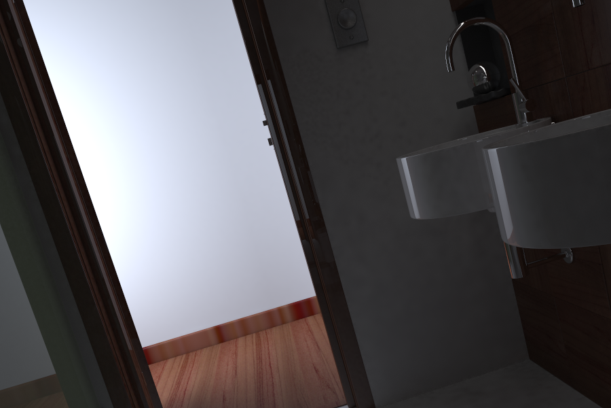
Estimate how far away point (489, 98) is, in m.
1.916
